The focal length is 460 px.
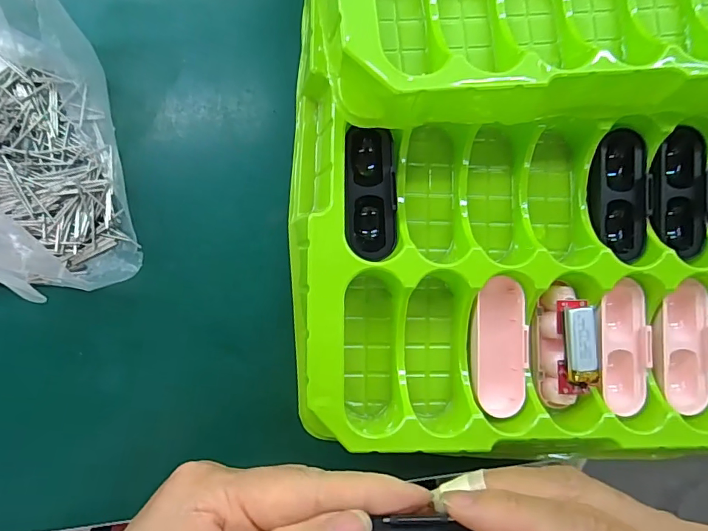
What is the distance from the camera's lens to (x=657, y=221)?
23.5cm

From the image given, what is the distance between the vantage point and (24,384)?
216 millimetres

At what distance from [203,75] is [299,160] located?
0.211 feet

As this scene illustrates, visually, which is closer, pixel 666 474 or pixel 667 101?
pixel 667 101

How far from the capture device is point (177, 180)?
0.218 metres

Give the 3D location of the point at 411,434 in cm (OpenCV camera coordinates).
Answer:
(2.5, 7.4, 20.4)

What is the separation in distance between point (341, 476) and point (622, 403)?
0.498ft

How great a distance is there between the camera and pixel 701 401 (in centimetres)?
23.3

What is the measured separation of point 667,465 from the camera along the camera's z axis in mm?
1124

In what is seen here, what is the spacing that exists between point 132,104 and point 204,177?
4.7 centimetres

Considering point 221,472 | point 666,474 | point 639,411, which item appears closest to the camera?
point 221,472

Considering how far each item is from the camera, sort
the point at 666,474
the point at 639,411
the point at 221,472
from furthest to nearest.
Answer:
the point at 666,474 → the point at 639,411 → the point at 221,472

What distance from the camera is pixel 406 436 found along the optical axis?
0.204 meters

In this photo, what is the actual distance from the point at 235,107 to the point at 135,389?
14.9 centimetres

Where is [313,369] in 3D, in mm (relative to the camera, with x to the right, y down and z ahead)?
(-18, 45, 200)

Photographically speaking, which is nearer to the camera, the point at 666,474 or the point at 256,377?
the point at 256,377

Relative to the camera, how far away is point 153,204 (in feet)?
0.701

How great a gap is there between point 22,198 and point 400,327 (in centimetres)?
18.6

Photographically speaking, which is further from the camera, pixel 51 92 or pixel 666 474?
pixel 666 474

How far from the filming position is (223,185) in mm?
225

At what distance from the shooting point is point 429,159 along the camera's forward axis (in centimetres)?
23.5

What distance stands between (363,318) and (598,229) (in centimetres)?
12.3

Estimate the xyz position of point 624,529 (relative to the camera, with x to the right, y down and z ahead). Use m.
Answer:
(0.081, 0.080, 0.144)
